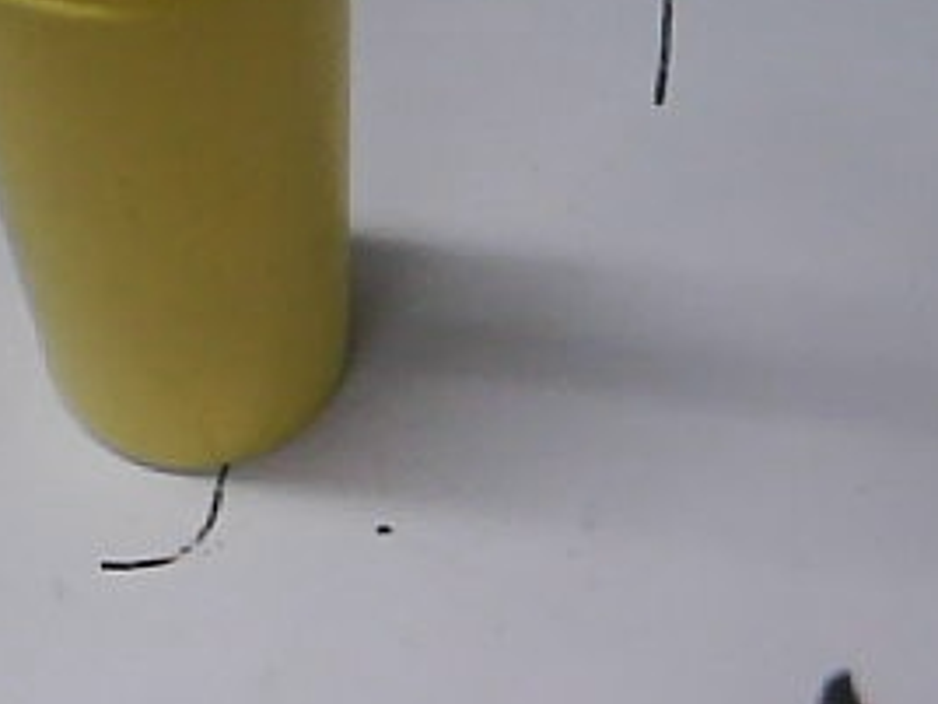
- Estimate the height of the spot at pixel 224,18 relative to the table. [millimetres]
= 135
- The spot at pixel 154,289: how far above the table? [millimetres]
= 69
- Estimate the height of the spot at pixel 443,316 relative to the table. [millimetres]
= 0
